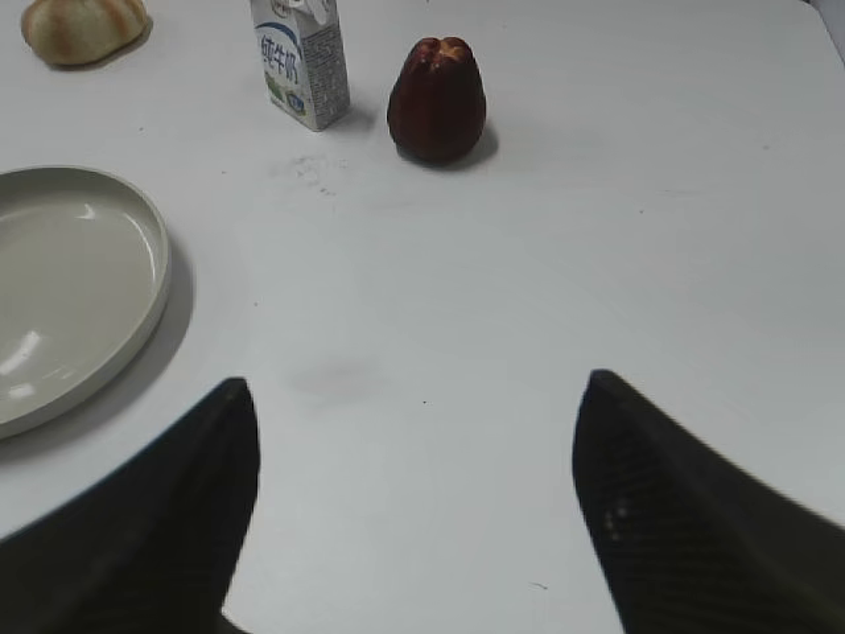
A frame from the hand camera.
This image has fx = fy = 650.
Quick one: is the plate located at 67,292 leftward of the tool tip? Yes.
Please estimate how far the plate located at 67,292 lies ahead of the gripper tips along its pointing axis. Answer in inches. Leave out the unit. 11.6
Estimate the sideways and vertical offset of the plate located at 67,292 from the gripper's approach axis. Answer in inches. 8.8 left; 4.0 down
